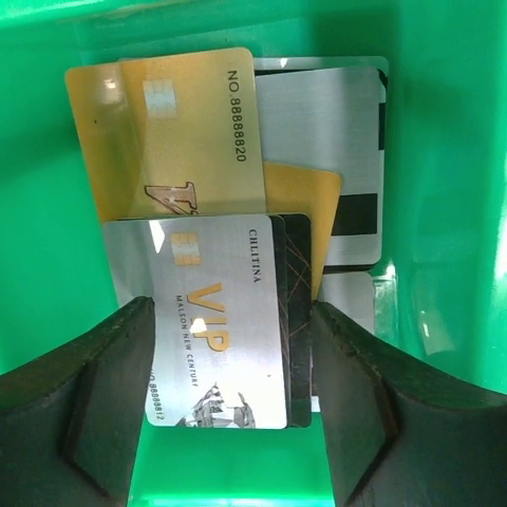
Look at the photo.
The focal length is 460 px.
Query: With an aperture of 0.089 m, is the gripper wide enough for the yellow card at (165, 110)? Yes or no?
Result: Yes.
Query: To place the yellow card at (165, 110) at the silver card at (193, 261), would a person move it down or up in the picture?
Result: Down.
